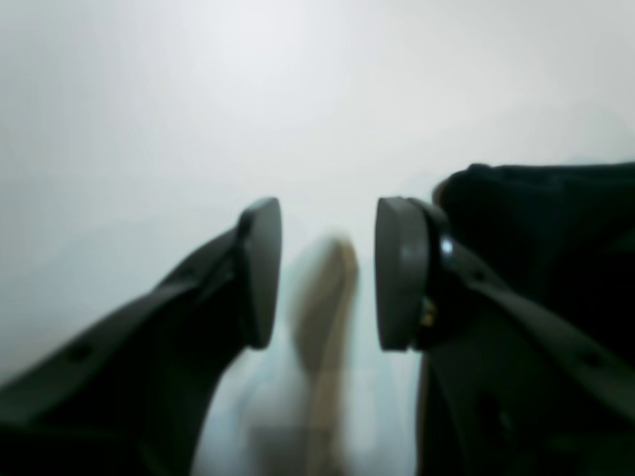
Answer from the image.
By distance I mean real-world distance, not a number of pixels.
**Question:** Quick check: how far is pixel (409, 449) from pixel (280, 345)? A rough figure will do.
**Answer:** Approximately 86 mm

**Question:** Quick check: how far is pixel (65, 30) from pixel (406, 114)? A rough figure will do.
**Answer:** Approximately 123 mm

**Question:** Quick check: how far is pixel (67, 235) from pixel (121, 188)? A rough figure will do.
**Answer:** Approximately 23 mm

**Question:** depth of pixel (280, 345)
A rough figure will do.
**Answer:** Approximately 148 mm

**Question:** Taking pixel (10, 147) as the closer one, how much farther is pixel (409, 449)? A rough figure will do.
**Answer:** Approximately 54 mm

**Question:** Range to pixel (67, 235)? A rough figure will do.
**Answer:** Approximately 120 mm

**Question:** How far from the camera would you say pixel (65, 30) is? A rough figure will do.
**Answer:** Approximately 117 mm

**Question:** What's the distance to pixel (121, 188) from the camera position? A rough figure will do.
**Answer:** Approximately 124 mm

